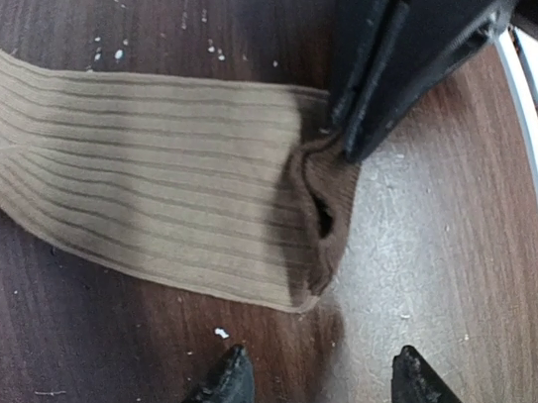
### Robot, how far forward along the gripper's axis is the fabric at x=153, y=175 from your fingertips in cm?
4.2 cm forward.

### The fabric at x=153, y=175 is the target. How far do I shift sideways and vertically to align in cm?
Needs 6.3 cm to the left and 4.5 cm up to point at the fabric at x=153, y=175.

